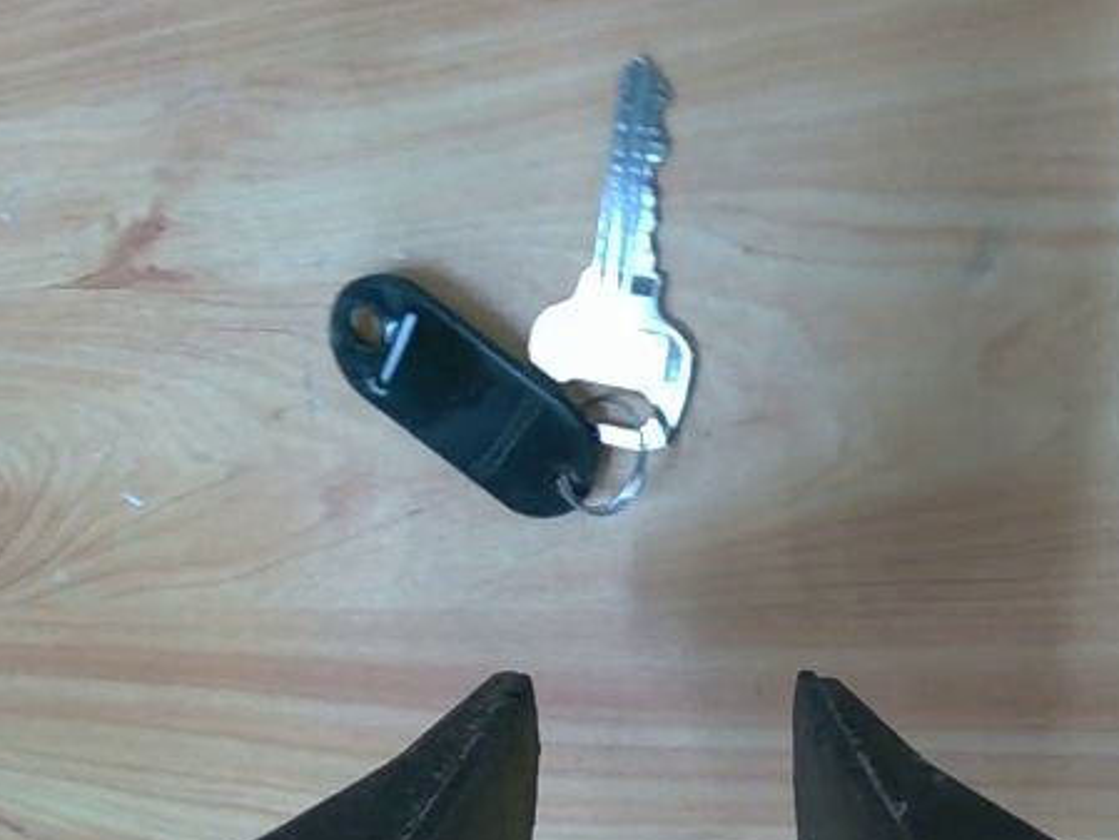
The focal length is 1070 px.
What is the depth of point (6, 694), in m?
0.22
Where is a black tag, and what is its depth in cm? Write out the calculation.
Position in the image: (477, 402)
Opposite edges: (339, 300), (586, 485)
Size in the image = √((586 - 339)² + (485 - 300)²) = 309 px
Physical size ≈ 4.7 cm
Distance = focal length · physical size / size in the image = 1070 · 4.7 / 309 = 16.3 cm
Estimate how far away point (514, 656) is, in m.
0.18
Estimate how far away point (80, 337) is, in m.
0.19
